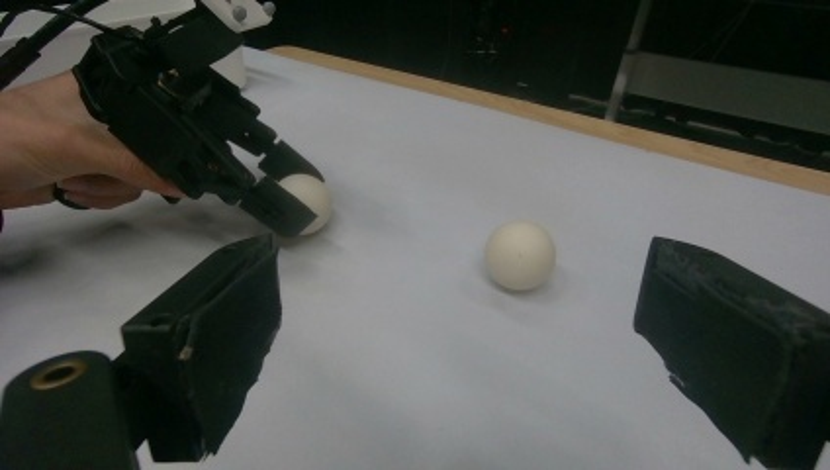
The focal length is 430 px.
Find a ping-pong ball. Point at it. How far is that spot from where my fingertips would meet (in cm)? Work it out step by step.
Where the fingertips would meet: pixel (448, 259), depth ~ 11.2 cm
Ping-pong ball: pixel (519, 249), depth ~ 23.0 cm
Forward = object depth - fingertip depth = 23.0 - 11.2 = 11.8 cm
Right of the fingertips ~ 4.8 cm
Down from the fingertips ~ 0.2 cm
Distance = sqrt(forward**2 + right**2 + down**2) = sqrt(11.8**2 + 4.8**2 + 0.2**2) = 12.7 cm
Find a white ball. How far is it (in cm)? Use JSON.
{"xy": [306, 188], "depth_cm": 27.0}
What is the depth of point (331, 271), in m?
0.263
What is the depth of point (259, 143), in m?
0.284
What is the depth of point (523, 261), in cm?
22.9
